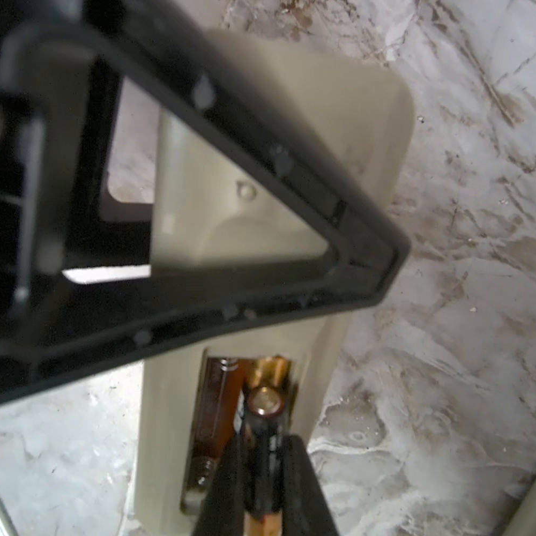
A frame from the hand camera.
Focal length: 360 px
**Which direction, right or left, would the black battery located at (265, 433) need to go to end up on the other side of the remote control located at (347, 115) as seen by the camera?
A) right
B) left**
A) right

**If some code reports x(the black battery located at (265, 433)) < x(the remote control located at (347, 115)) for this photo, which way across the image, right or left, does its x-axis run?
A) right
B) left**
A) right

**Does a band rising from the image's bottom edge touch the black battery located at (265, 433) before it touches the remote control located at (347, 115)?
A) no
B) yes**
B) yes

